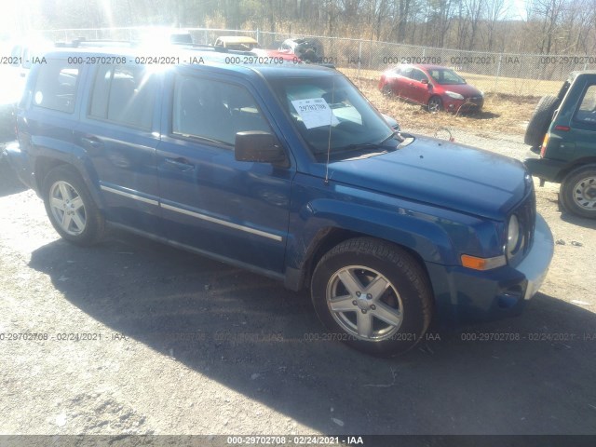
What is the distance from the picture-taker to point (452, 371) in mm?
3256

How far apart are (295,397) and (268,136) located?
1702 millimetres

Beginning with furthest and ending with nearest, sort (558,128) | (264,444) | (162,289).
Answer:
(558,128) → (162,289) → (264,444)

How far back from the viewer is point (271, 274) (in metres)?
3.66

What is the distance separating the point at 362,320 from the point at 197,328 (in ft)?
4.13

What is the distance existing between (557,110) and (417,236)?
465 centimetres

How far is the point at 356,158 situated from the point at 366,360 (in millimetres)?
1422

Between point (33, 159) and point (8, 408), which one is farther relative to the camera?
point (33, 159)

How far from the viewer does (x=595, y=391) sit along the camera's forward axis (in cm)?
307

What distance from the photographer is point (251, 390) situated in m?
3.04

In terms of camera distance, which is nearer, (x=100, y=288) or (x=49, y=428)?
(x=49, y=428)

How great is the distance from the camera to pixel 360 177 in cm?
315

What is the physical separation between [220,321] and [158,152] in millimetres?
1446

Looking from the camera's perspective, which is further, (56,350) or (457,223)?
(56,350)

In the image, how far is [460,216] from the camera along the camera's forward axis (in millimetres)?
2879

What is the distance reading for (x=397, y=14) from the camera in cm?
3931

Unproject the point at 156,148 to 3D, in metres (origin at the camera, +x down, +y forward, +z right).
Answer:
(-0.61, 3.89, -1.14)

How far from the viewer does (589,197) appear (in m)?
6.27

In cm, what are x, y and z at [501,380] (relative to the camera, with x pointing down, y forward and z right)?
(104, 317, 134)

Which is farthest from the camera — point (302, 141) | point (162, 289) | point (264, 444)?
point (162, 289)

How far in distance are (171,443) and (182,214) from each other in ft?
6.03

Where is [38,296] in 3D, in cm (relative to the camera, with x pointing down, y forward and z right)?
(62, 407, -220)

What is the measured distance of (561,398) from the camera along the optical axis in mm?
3010
